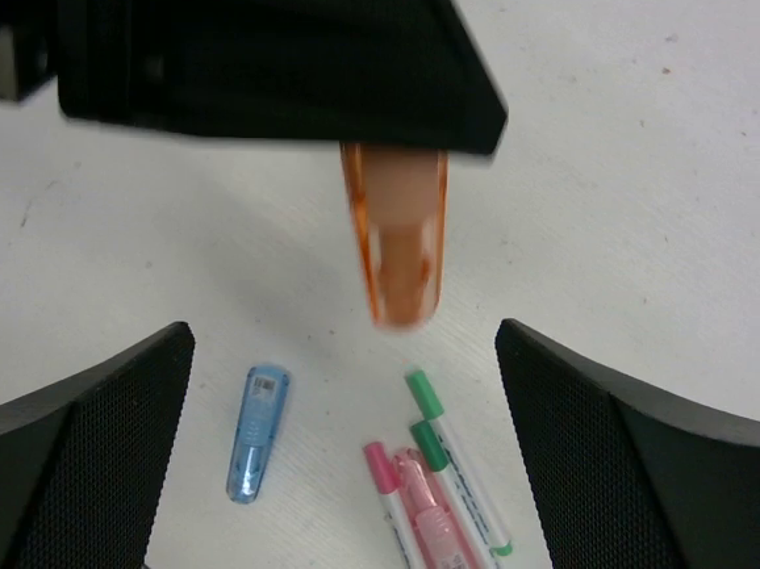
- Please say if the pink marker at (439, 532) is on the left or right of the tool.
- Right.
